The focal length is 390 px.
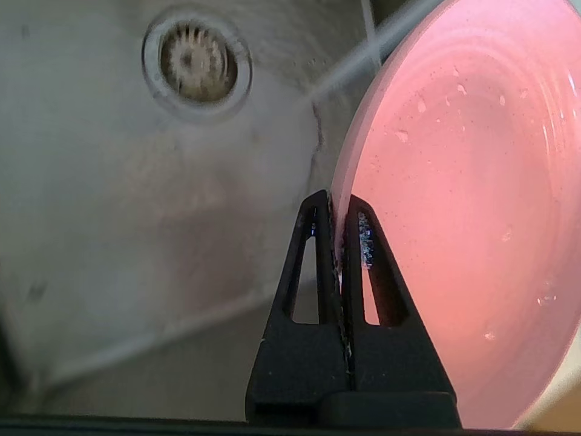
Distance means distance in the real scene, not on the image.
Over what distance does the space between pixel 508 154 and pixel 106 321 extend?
369mm

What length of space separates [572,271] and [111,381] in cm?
38.1

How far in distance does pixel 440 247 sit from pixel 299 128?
324 mm

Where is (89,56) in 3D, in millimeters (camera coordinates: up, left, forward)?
(152, 189, 371)

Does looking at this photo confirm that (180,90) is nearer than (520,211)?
No

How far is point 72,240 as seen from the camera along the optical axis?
0.37m

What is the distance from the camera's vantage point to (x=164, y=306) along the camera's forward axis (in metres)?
0.41

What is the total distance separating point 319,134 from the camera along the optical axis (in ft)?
1.63

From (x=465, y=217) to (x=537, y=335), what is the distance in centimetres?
8.1

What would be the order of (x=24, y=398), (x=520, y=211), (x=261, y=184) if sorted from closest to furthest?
(x=520, y=211), (x=24, y=398), (x=261, y=184)

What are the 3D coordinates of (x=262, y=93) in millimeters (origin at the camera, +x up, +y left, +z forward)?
(144, 32, 458)

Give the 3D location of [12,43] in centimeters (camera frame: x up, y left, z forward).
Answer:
(15.2, 24.1, 34.2)

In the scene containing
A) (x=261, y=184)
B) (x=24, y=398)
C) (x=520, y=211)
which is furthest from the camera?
(x=261, y=184)

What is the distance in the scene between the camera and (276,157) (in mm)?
469

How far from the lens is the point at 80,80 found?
368 millimetres

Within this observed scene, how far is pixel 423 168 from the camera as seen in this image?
179 mm

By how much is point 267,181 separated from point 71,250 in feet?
0.70

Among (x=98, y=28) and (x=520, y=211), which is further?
(x=98, y=28)

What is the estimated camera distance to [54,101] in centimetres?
35.8

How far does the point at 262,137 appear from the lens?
460 mm

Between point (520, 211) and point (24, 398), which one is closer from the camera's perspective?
point (520, 211)

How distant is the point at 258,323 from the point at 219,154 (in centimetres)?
19.1

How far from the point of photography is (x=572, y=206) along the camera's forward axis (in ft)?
0.73
